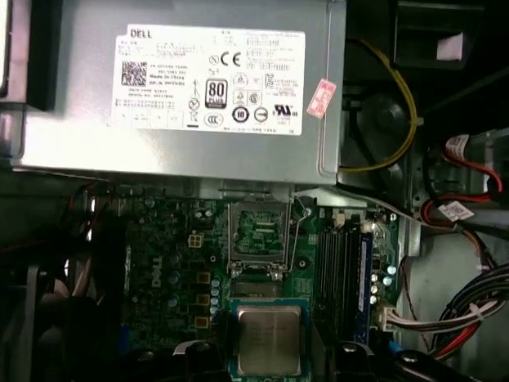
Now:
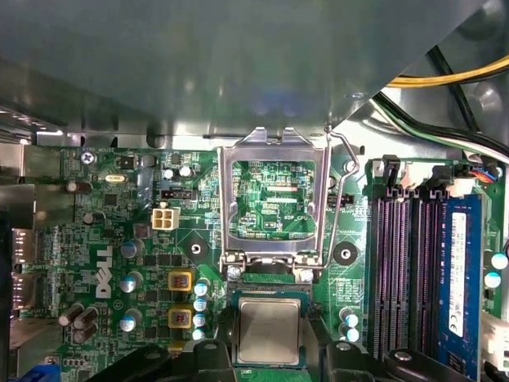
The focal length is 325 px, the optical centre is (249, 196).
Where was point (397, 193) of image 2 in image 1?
[331, 229]
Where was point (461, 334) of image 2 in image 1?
[362, 310]
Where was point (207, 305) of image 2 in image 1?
[219, 292]
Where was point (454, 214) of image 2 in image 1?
[362, 242]
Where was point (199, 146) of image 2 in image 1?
[216, 196]
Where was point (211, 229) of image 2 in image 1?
[222, 247]
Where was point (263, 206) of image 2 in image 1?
[253, 234]
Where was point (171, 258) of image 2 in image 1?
[198, 264]
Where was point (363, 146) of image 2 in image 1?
[316, 198]
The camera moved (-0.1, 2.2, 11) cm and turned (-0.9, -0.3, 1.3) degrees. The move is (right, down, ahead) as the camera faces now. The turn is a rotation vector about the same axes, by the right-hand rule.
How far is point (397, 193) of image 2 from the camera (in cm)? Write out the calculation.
Same point in image 1: (331, 229)
Lens distortion: small
Without the rotation = (331, 229) rotated by (0.9, 0.3, -1.3) degrees = (333, 222)
Shift in x = 333 − 397 = -64 px
Pixels from centre = 333 − 249 = 84 px
Depth = (focal length × move right − pixels from centre × move ahead) ÷ shift = (325 × (-0.1) − 84 × 11) ÷ (-64) = (-32.5 − 924) ÷ (-64) = -956.5 ÷ (-64) = 14.9 cm
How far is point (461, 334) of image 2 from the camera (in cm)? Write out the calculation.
Same point in image 1: (362, 310)
Lens distortion: small
Without the rotation = (362, 310) rotated by (0.9, 0.3, -1.3) degrees = (366, 302)
Shift in x = 366 − 461 = -95 px
Pixels from centre = 366 − 249 = 117 px
Depth = (focal length × move right − pixels from centre × move ahead) ÷ shift = (325 × (-0.1) − 117 × 11) ÷ (-95) = (-32.5 − 1287) ÷ (-95) = -1319.5 ÷ (-95) = 13.9 cm
